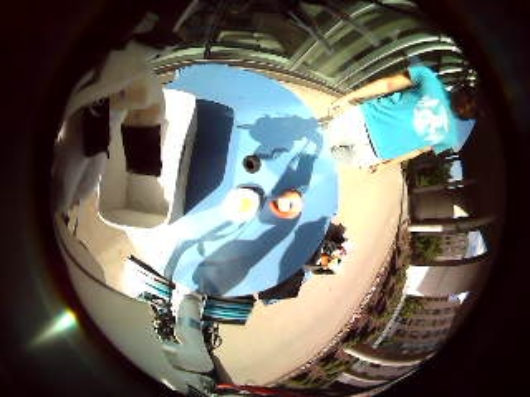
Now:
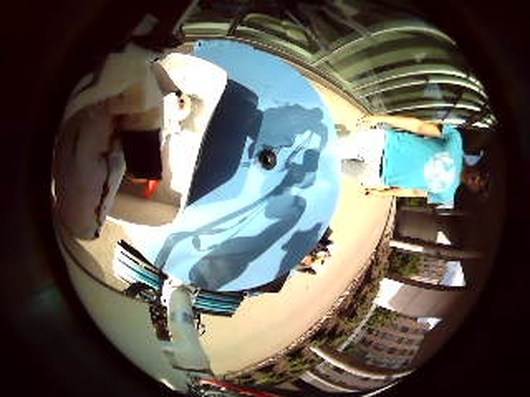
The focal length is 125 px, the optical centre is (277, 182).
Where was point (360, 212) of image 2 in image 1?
[370, 203]
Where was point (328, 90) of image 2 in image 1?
[313, 90]
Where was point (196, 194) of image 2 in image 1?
[192, 204]
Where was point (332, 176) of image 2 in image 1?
[324, 170]
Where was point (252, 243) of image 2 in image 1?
[254, 246]
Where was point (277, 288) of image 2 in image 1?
[294, 293]
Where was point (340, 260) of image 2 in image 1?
[358, 256]
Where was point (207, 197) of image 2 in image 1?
[202, 206]
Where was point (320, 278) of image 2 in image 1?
[340, 278]
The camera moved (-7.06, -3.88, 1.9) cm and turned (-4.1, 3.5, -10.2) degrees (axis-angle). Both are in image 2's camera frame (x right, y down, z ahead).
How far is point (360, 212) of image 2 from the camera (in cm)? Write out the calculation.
Match in image 1: (370, 203)
Lens distortion: too large to triangulate
Depth ≈ 265.3 cm
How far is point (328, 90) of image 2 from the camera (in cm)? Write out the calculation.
Match in image 1: (313, 90)
Lens distortion: too large to triangulate
Depth ≈ 185.2 cm
